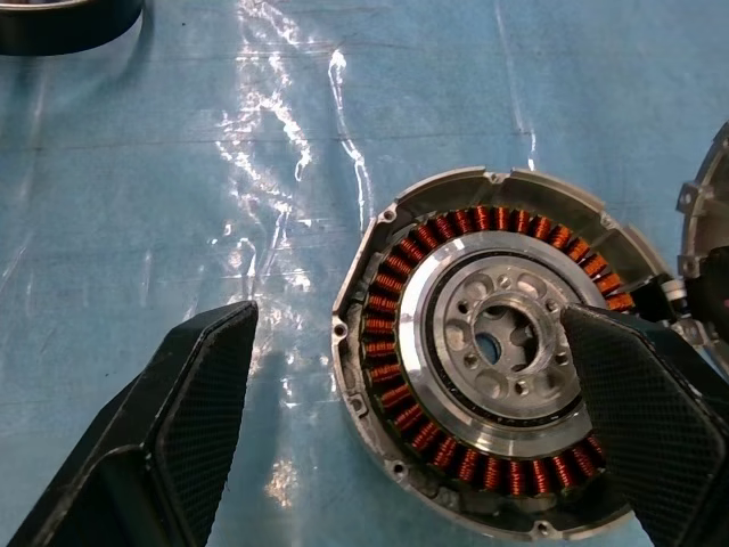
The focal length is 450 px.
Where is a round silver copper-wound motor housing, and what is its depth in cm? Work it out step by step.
Pixel: (453, 369)
Edges: (465, 524), (517, 170)
Apparent size = sqrt((517 - 465)^2 + (524 - 170)^2) = 358 px
Actual size: about 9.0 cm
Distance = focal length * actual size / apparent size = 450 * 9.0 / 358 = 11.3 cm
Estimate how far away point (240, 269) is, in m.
0.141
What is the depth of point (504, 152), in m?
0.163
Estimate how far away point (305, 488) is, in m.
0.122
